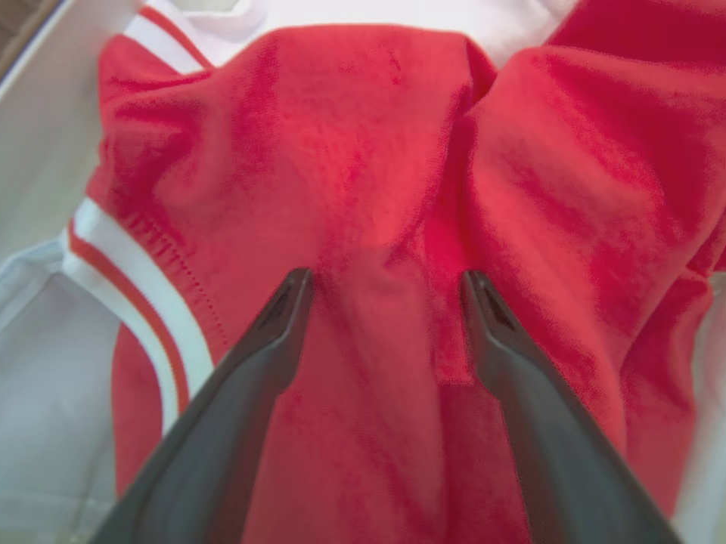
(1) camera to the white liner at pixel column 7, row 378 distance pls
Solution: It's roughly 7.2 inches from the lens.
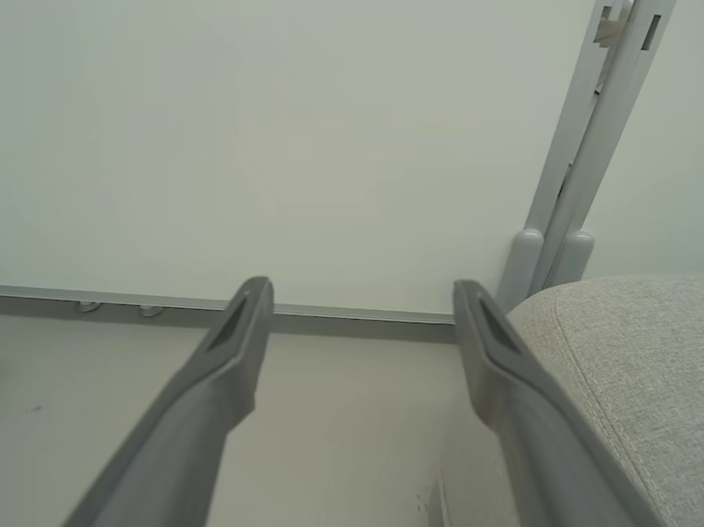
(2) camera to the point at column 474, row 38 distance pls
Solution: It's roughly 17.1 inches from the lens.
